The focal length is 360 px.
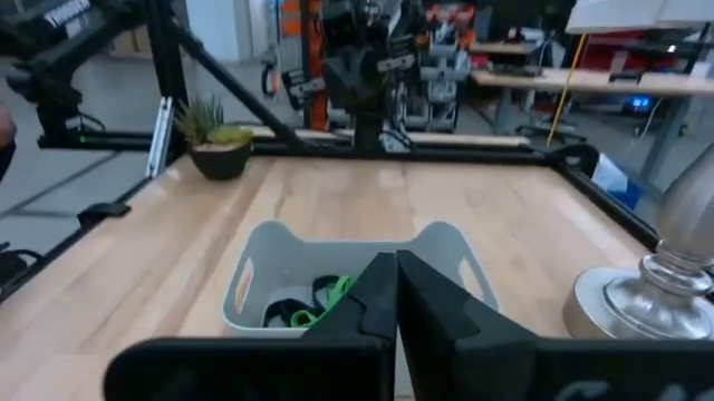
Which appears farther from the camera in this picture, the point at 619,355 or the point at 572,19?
the point at 572,19

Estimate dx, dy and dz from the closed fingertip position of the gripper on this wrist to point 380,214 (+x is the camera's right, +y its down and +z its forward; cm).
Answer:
(1.9, -0.1, 41.5)

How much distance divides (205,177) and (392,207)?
0.320m

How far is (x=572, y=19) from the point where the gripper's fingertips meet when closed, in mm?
247

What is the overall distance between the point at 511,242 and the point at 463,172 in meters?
0.225

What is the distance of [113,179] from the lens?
2.469 meters

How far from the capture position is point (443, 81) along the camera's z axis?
208.8cm

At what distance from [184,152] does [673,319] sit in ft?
2.438

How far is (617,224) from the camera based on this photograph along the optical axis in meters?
0.522

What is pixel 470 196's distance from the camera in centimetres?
58.4

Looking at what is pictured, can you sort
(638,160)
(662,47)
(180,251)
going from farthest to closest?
(662,47) > (638,160) > (180,251)

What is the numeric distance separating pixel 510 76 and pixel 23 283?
91.07 inches

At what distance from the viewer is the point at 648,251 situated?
18.34 inches

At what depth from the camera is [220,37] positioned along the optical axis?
179.62 inches

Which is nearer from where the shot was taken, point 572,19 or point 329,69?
point 572,19

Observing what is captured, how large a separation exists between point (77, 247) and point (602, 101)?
423.4 cm

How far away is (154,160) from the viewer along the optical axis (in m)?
0.619

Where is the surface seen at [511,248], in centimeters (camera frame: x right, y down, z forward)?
(19.3, 6.0, 46.1)

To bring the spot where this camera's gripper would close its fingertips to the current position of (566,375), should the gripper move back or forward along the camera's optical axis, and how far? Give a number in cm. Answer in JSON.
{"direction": "back", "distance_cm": 7.4}

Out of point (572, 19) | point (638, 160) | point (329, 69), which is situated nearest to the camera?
point (572, 19)

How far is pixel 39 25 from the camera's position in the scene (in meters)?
0.591

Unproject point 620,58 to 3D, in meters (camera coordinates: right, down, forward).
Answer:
(1.773, -0.982, 2.435)

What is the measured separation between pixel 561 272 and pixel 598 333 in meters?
0.120

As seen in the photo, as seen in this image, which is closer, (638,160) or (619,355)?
(619,355)

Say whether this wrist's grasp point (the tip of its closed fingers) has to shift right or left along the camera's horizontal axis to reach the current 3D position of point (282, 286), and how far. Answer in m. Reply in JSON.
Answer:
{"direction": "left", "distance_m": 0.091}

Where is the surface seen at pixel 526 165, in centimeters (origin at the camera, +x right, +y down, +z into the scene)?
(32.5, -7.3, 70.6)

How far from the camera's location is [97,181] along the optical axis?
2.444 meters
